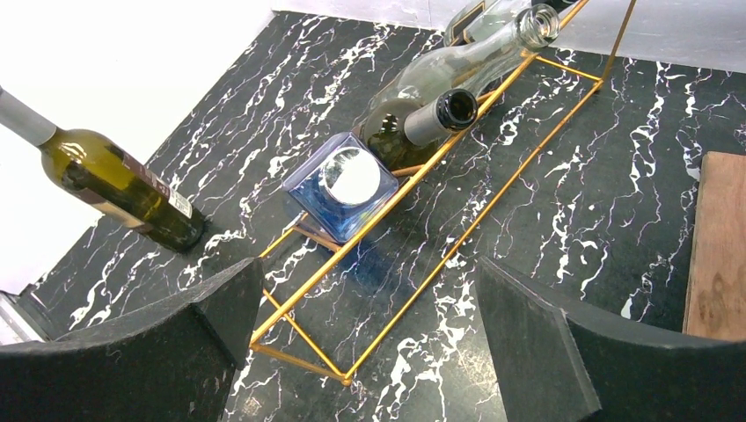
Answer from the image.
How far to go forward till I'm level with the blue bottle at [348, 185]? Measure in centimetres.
approximately 7.7 centimetres

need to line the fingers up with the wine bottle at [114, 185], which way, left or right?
left

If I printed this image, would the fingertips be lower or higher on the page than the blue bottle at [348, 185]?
lower

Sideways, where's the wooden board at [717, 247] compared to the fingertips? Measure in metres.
0.354 metres right

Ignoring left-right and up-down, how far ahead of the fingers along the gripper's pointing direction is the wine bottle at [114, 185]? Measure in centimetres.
approximately 22.7 centimetres

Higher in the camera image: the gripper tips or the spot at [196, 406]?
the gripper tips

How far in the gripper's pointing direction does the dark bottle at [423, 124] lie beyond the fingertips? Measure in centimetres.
approximately 15.3 centimetres

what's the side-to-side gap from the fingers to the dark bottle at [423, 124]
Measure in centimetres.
4.7 centimetres right

